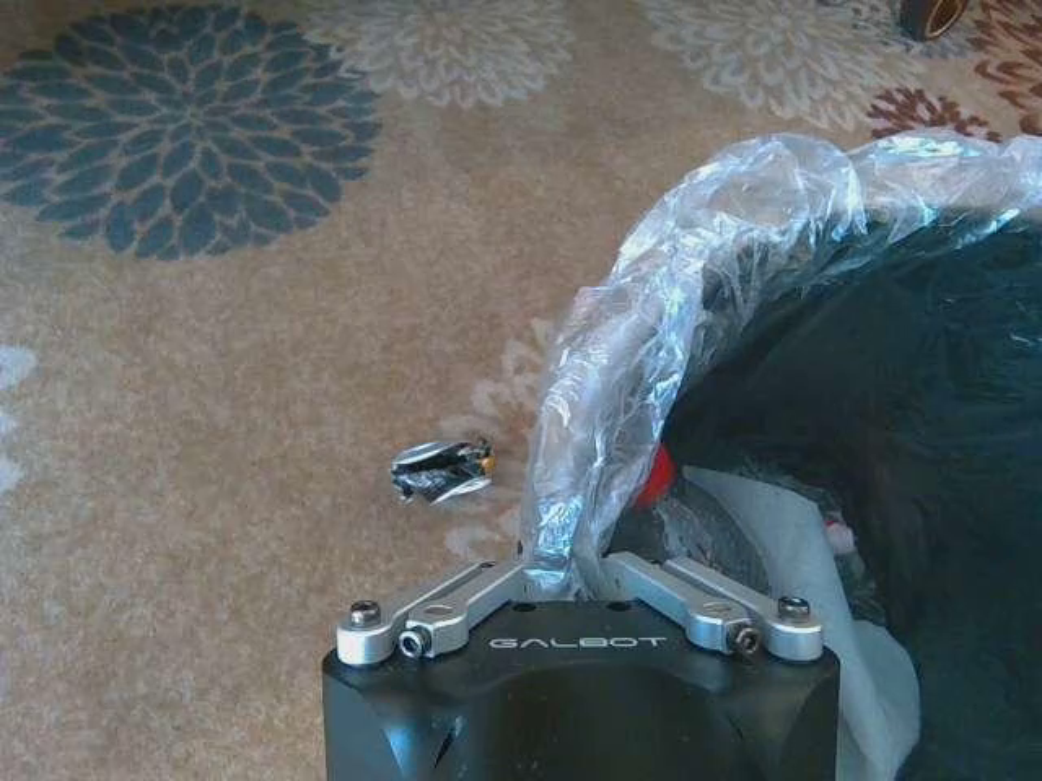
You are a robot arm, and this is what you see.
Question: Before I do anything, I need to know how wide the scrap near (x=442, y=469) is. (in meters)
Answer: I'd say 0.04 meters.

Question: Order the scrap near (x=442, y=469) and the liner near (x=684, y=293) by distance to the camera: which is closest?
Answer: The liner sits closer.

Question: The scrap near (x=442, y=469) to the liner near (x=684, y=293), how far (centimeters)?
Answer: About 34 centimeters.

